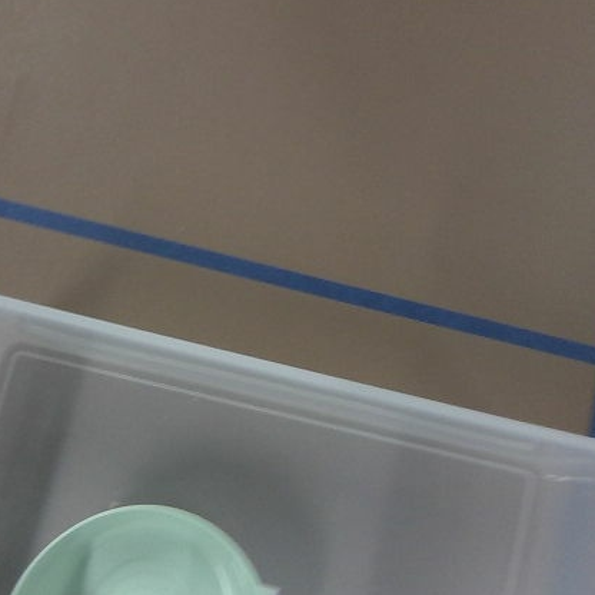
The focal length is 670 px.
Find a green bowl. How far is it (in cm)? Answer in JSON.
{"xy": [145, 574], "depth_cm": 34.0}
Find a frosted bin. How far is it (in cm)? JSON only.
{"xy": [405, 519], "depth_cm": 35.5}
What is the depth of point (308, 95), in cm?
38.6
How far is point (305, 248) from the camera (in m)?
0.374
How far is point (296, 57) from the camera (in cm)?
38.9
